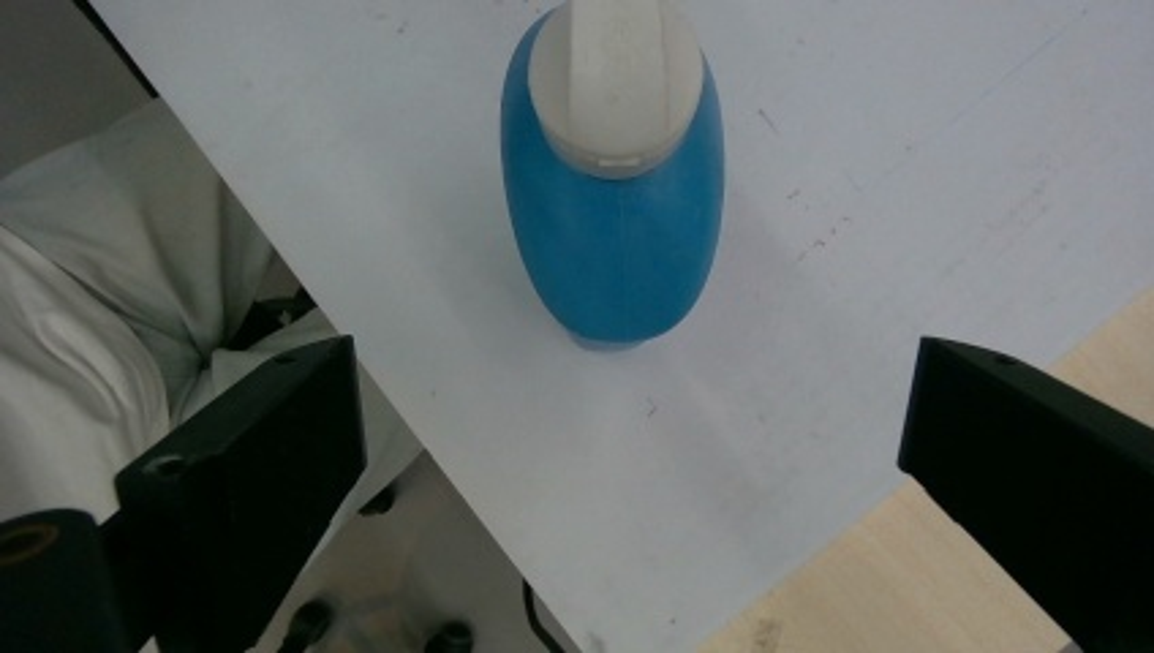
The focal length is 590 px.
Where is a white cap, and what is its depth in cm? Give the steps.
Location: (613, 61)
Edges: (532, 89), (700, 89)
Apparent size = 700 − 532 = 168 px
Physical size ≈ 3.1 cm
Distance from the camera = focal length × physical size / apparent size = 590 × 3.1 / 168 = 10.9 cm
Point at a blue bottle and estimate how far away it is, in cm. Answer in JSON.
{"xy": [611, 112], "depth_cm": 10.7}
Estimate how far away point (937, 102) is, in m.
0.296
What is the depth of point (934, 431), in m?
0.091
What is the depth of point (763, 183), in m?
0.297
